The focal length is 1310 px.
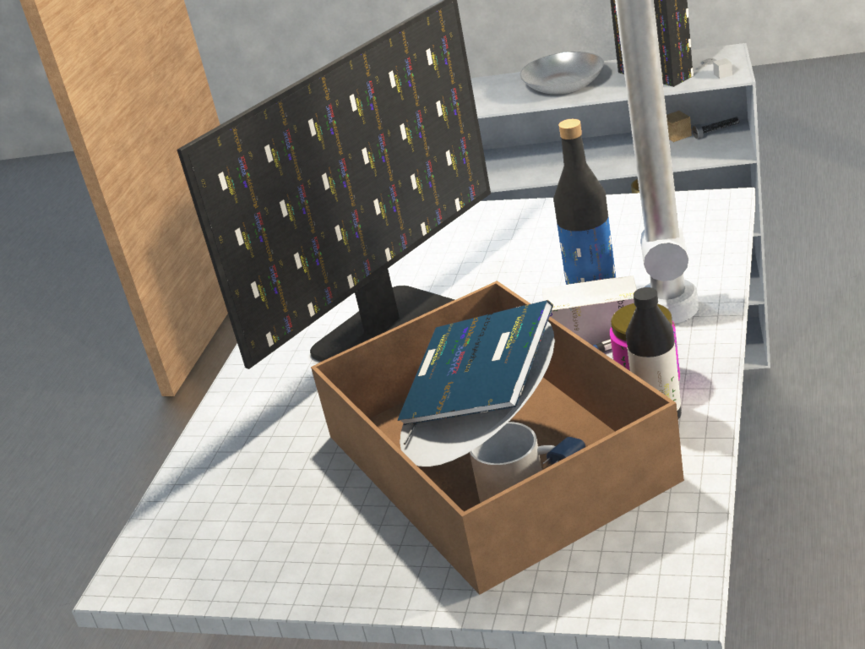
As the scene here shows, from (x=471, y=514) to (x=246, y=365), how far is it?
48.6 centimetres

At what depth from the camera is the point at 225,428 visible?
74.11 inches

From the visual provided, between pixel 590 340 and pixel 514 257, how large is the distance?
0.307m

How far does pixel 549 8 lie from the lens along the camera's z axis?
14.050ft

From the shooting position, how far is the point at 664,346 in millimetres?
1641

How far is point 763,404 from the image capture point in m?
2.815

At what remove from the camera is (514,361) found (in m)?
1.583

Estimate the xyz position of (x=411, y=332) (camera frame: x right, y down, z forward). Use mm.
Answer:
(-29, 11, 1812)

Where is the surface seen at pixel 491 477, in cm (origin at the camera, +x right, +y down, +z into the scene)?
(7.1, 18.4, 158.1)

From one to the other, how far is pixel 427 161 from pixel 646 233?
356 mm

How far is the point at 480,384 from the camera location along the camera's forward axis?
1609 millimetres

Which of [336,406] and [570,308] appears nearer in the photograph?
[336,406]

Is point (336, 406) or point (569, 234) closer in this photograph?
point (336, 406)

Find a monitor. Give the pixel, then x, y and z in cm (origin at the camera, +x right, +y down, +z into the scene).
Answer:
[340,187], at (-13.0, -19.5, 185.1)

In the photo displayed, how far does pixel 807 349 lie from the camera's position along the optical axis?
2.952m

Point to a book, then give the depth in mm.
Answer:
[476,364], 1641 mm

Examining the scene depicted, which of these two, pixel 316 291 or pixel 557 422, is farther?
pixel 316 291

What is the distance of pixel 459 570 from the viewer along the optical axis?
1.540 metres

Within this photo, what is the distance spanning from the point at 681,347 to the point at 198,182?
70.8cm
